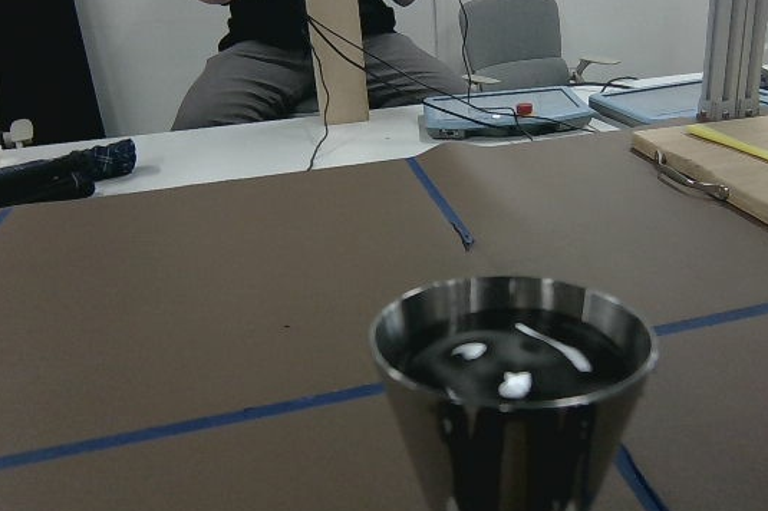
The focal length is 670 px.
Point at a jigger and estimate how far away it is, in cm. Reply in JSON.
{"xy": [477, 416], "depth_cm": 16.2}
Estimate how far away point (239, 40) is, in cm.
163.2
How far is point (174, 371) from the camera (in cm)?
38.8
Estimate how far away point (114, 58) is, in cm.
232.6
